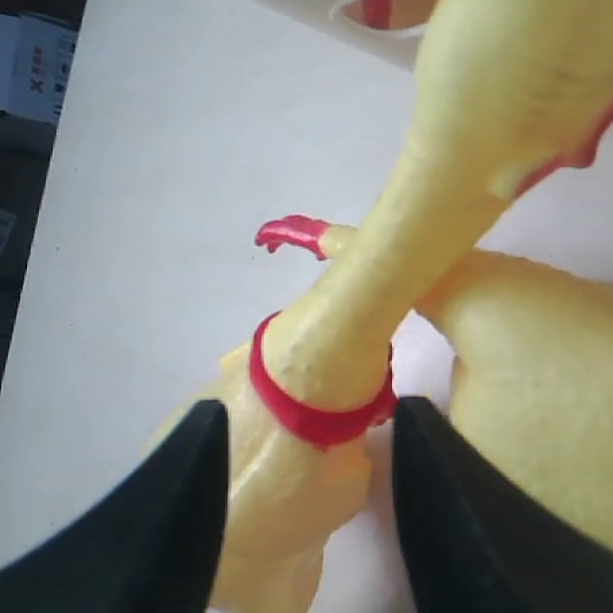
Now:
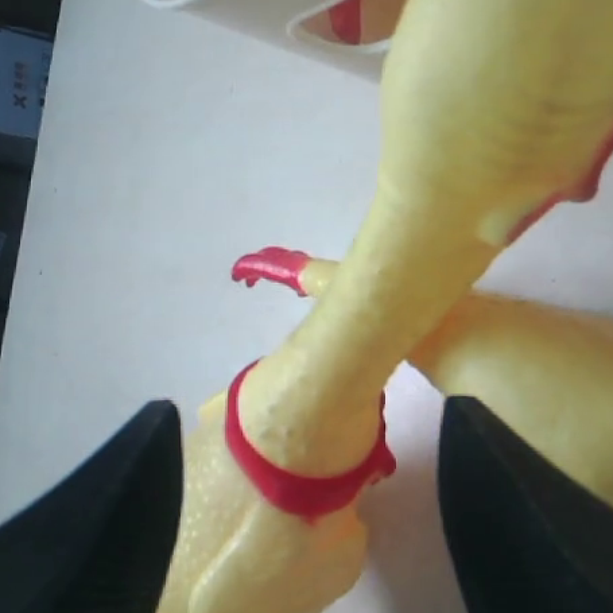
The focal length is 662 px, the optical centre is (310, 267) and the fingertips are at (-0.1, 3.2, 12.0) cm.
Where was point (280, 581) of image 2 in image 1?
[294, 502]
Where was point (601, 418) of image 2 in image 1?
[586, 354]
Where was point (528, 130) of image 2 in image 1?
[540, 96]
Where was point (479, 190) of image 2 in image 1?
[494, 148]
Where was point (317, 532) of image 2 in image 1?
[328, 459]
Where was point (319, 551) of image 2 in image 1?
[330, 477]
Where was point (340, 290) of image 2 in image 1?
[363, 239]
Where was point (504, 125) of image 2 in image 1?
[520, 90]
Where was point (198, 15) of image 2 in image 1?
out of view
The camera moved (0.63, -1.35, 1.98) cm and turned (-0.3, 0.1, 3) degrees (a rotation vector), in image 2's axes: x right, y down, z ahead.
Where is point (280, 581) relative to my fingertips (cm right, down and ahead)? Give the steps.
Same point in image 1: (294, 502)
Lens distortion: small
With the camera's turn undone = (294, 502) rotated by (0.3, -0.1, -3) degrees = (305, 499)
Parallax in y = 499 - 581 = -82 px
Pixels from centre = 499 - 267 = 232 px
Depth = (focal length × move down - pixels from centre × move ahead) / parallax = (662 × (-1.35) - 232 × 1.98) / (-82) = (-893.7 - 459.36) / (-82) = -1353.06 / (-82) = 16.5 cm
Right of the camera = (x - centre x) × depth / focal length = (280 - 310) × 16.5 / 662 = -0.7 cm
Down from the camera = (y - centre y) × depth / focal length = (581 - 267) × 16.5 / 662 = 7.8 cm
From the fingertips = (right, down, depth) - fingertips = (-0.7, 7.8, 16.5) - (-0.1, 3.2, 12.0) = (-0.6, 4.6, 4.5) cm
Would the fingertips close on that exact spot? no
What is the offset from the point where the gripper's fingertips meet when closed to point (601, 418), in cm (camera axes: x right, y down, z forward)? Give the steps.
Same point in image 1: (586, 354)
Lens distortion: small
With the camera's turn undone = (586, 354) rotated by (0.3, -0.1, -3) degrees = (589, 336)
Parallax in y = 336 - 418 = -82 px
Pixels from centre = 336 - 267 = 69 px
Depth = (focal length × move down - pixels from centre × move ahead) / parallax = (662 × (-1.35) - 69 × 1.98) / (-82) = (-893.7 - 136.62) / (-82) = -1030.32 / (-82) = 12.6 cm
Right of the camera = (x - centre x) × depth / focal length = (601 - 310) × 12.6 / 662 = 5.5 cm
Down from the camera = (y - centre y) × depth / focal length = (418 - 267) × 12.6 / 662 = 2.9 cm
From the fingertips = (right, down, depth) - fingertips = (5.5, 2.9, 12.6) - (-0.1, 3.2, 12.0) = (5.6, -0.3, 0.6) cm
Would the fingertips close on that exact spot? no
